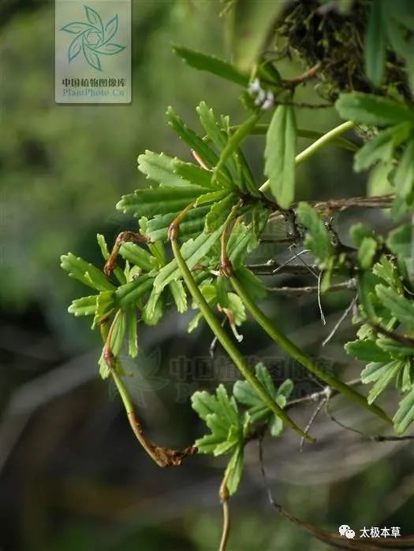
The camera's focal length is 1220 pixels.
Of the two, the thin dry stick near (325, 534) and the green leaf near (281, 155), which one is farther back?
The thin dry stick.
Tell me the distance from the camera to the green stem near (229, 343).
38 cm.
wondering how long the green stem near (229, 343) is
8 cm.
